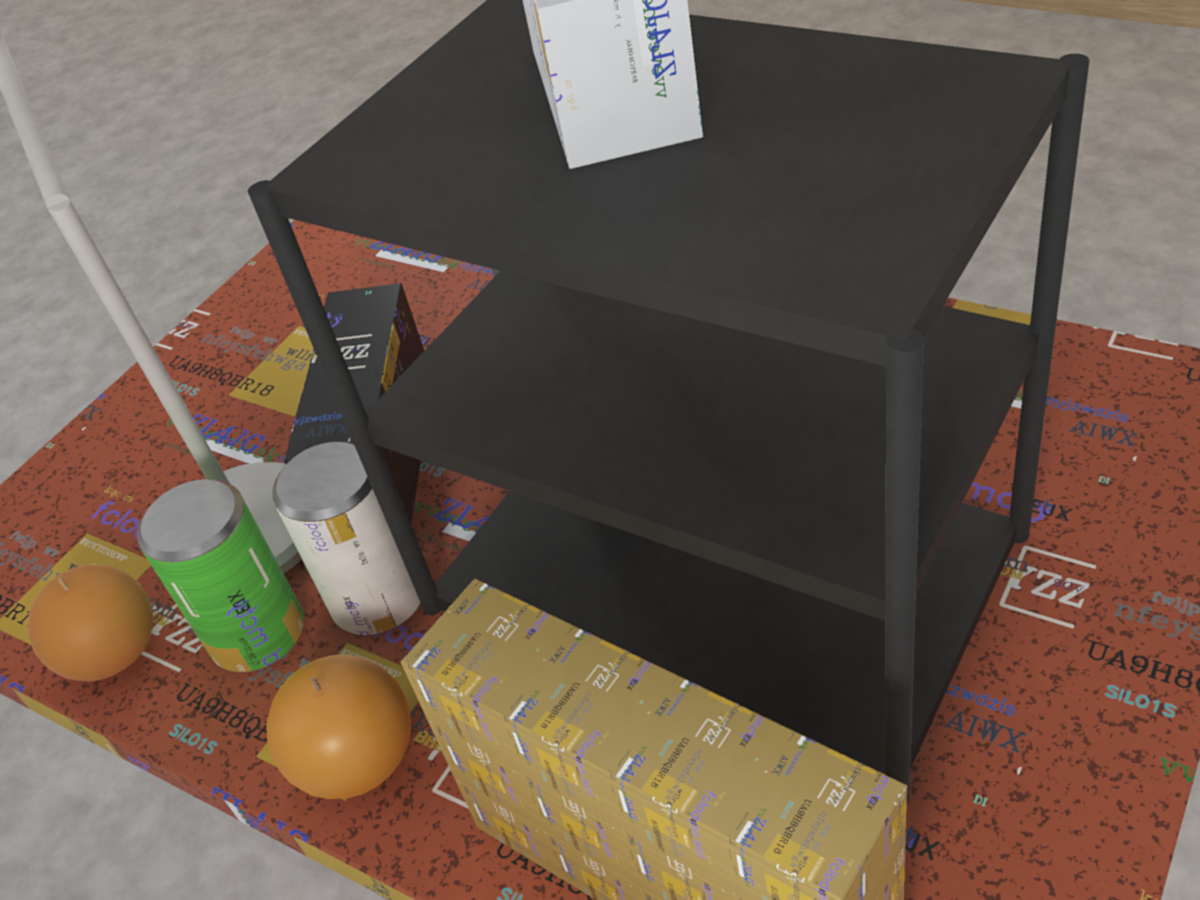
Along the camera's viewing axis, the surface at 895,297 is 46.8 centimeters out.
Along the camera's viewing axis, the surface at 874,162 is 53.2 centimeters out.
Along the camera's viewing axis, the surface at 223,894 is 166.4 centimeters out.
